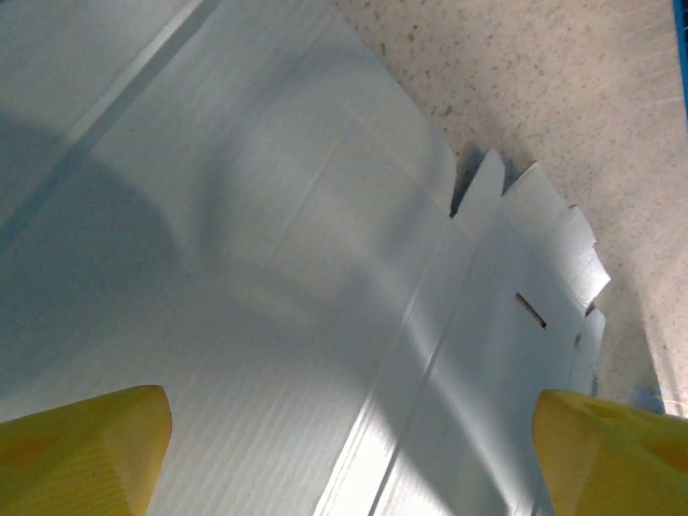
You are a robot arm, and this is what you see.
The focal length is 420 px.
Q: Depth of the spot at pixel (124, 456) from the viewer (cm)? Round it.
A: 8
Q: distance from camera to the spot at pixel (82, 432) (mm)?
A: 69
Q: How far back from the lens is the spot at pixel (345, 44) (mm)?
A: 168
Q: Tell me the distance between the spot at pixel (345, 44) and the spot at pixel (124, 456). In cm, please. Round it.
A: 16
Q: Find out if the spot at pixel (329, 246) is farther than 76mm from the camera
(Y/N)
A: Y
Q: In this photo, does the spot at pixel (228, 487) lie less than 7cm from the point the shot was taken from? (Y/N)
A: N
